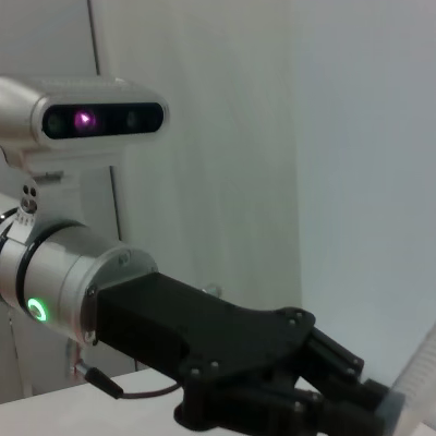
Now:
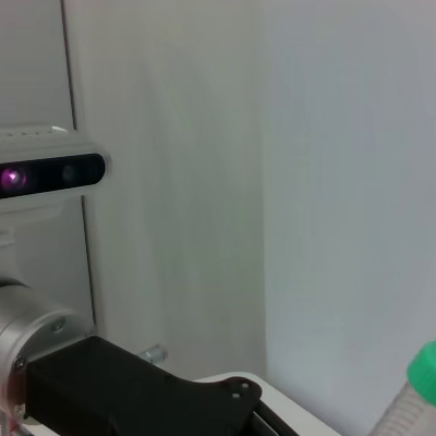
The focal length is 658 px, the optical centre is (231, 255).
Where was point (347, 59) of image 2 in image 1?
[380, 21]
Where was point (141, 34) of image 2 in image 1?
[167, 12]
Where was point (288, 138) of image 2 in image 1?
[321, 105]
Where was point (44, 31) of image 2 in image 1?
[70, 14]
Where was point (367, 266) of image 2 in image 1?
[403, 228]
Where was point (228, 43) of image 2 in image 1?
[255, 16]
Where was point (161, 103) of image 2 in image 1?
[189, 80]
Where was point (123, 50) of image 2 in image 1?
[149, 30]
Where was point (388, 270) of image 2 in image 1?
[425, 231]
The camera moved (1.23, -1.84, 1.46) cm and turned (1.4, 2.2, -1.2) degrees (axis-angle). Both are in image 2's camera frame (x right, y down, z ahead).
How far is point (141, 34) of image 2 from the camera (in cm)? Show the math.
Match in image 1: (167, 12)
Lens distortion: small
With the camera's turn undone = (167, 12) rotated by (-1.4, -2.2, 1.2) degrees = (147, 28)
Disparity in x = 147 - 141 = 6 px, too small to triangulate
Depth by eye ~ 154.8 cm
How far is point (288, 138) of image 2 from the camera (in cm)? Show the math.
Match in image 1: (321, 105)
Lens distortion: small
With the camera's turn undone = (321, 105) rotated by (-1.4, -2.2, 1.2) degrees = (298, 124)
Disparity in y = 124 - 138 = -14 px
Pixels from centre = 124 - 255 = -131 px
Depth = (focal length * move down - pixels from centre * move ahead) / disparity = (658 * (-1.84) - (-131) * 1.46) / (-14) = (-1210.72 - (-191.26)) / (-14) = -1019.46 / (-14) = 72.8 cm
